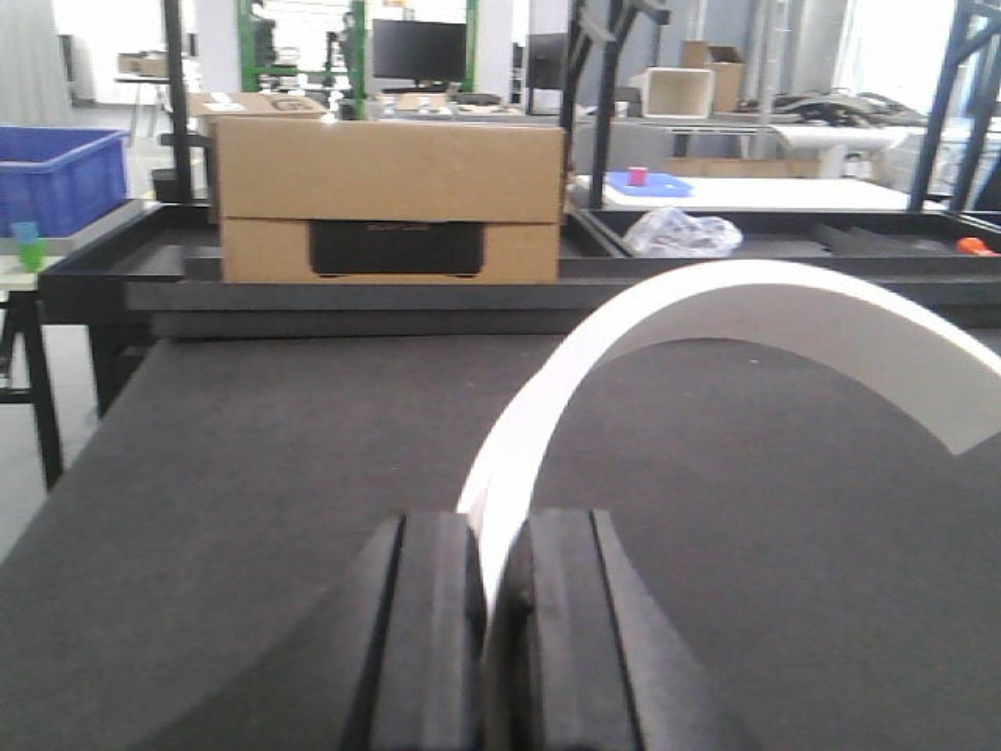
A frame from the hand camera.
Which way across the photo must the blue bin near [55, 176] be dragged so that it reaches the thin white curved strip? Answer right or left. Right
Tell me: is the cardboard box near [393, 194] closer to or farther from the camera than the blue bin near [55, 176]? Closer
Would you say the cardboard box near [393, 194] is wider than 20 inches? True or false? False
